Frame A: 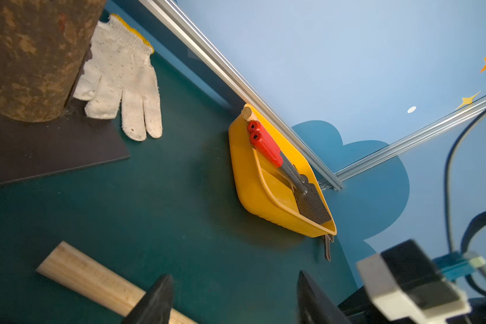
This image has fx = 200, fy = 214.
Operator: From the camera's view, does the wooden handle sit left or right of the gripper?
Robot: left
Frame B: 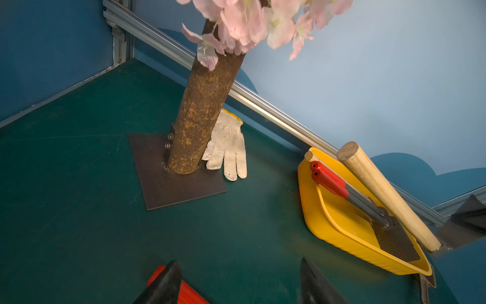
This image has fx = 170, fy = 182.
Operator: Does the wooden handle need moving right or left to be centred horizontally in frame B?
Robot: left
